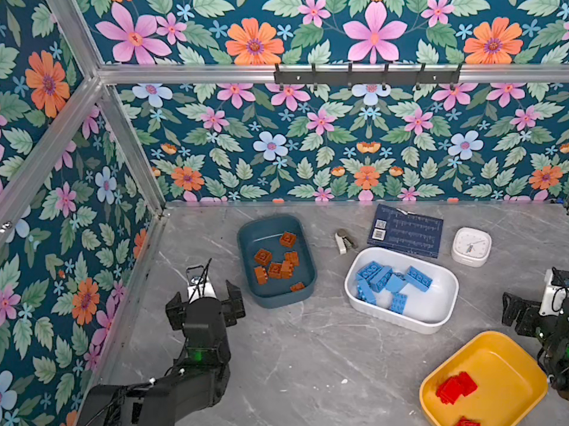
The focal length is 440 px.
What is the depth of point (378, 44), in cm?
91.3
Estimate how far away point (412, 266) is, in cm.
104.0
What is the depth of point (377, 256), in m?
1.050
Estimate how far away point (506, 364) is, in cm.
92.0
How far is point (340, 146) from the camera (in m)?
1.117
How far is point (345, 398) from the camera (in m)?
0.886
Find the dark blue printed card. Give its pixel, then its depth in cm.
(395, 228), 115.1 cm
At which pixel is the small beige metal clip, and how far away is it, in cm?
(342, 237), 112.2 cm
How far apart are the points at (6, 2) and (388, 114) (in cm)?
74.7
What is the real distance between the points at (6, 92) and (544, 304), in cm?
101.4
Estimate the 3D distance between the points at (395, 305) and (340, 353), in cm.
16.5
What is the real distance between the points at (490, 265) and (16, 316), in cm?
99.7
